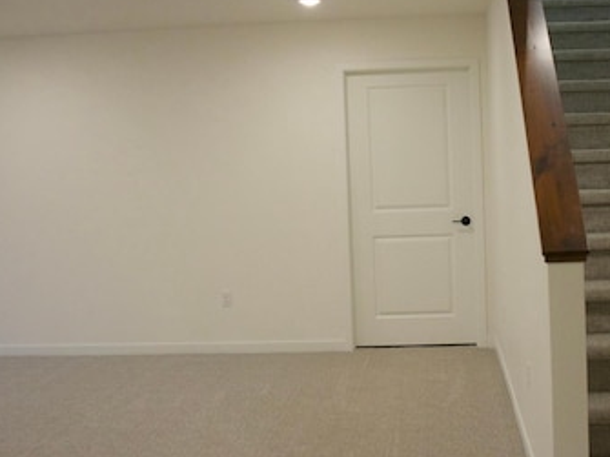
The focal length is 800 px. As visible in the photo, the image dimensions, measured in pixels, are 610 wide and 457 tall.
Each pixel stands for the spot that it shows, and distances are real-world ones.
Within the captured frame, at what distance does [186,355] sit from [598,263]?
126 inches

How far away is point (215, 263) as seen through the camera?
5.67 metres

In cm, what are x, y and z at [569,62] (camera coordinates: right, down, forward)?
(145, -91, 426)

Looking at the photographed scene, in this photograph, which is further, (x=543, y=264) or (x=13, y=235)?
(x=13, y=235)

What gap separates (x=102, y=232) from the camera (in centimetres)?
583

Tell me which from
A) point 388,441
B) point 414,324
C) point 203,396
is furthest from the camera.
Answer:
point 414,324

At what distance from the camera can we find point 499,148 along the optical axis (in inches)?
166

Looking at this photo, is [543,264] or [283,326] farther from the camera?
[283,326]

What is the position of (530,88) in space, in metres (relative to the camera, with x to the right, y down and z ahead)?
(0.83, -0.51, 2.86)

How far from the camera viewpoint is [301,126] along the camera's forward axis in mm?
5486

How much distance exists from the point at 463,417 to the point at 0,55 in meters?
4.15

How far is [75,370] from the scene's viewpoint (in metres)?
5.46

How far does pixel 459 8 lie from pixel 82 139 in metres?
2.78

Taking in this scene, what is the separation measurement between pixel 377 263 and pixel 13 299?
8.72 ft

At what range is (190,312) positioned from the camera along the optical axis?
18.8ft

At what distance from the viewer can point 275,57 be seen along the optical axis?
548cm

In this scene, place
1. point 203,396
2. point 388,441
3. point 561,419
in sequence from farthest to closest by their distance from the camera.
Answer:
point 203,396
point 388,441
point 561,419

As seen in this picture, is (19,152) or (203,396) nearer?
(203,396)

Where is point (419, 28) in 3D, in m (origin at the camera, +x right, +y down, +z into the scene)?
(0.77, -1.34, 5.29)

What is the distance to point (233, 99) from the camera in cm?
557

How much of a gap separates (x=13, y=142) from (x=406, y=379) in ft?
10.9

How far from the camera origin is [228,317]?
567 centimetres

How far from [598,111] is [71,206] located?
3.69m
